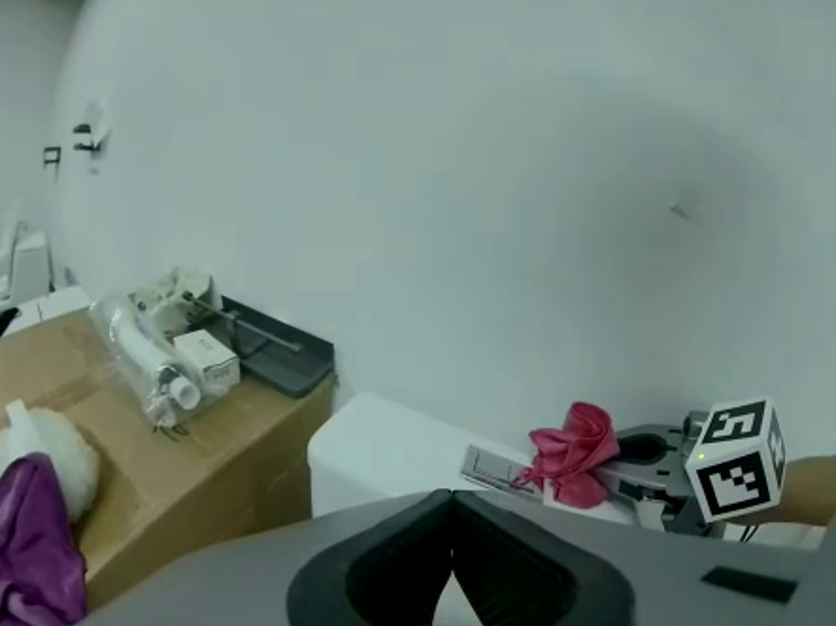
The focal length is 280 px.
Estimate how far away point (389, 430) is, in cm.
29.8
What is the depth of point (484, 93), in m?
0.28
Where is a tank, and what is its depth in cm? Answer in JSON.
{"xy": [393, 447], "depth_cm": 27.8}
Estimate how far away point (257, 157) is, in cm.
38.2
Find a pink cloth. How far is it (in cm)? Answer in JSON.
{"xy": [574, 451], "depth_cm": 27.3}
